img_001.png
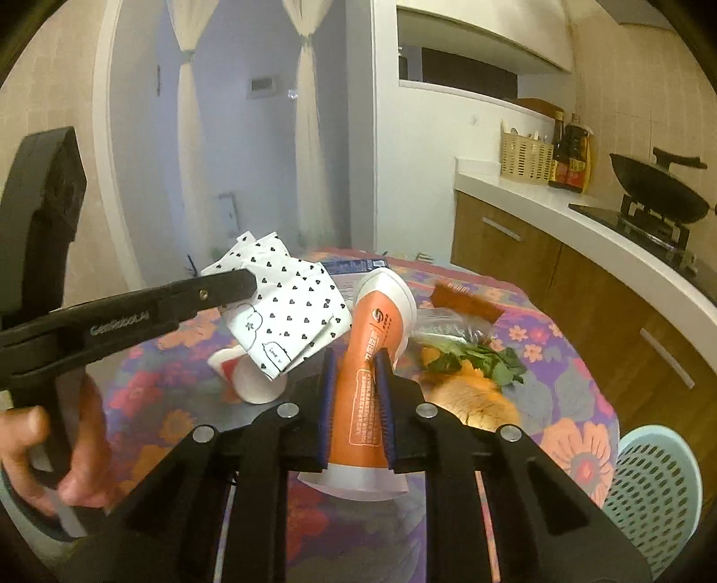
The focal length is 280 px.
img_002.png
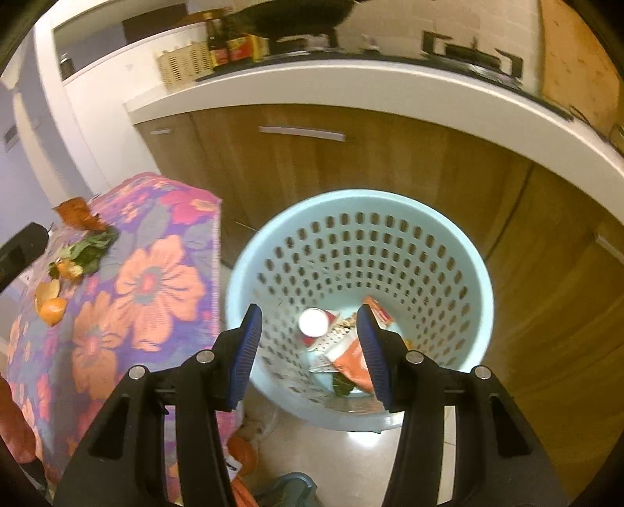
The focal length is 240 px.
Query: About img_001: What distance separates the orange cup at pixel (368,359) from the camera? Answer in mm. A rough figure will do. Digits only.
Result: 116
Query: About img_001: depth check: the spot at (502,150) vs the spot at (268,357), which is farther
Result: spot at (502,150)
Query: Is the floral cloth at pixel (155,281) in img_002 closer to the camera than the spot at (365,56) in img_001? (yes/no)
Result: Yes
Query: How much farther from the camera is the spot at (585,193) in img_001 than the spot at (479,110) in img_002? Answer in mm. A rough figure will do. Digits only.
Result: 548
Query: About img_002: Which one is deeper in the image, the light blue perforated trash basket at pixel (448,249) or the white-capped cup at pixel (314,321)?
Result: white-capped cup
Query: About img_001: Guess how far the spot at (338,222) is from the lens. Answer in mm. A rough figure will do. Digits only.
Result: 1060
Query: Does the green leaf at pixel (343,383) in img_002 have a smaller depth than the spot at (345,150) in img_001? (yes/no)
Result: Yes
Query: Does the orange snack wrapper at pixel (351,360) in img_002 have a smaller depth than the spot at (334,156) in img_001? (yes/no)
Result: Yes
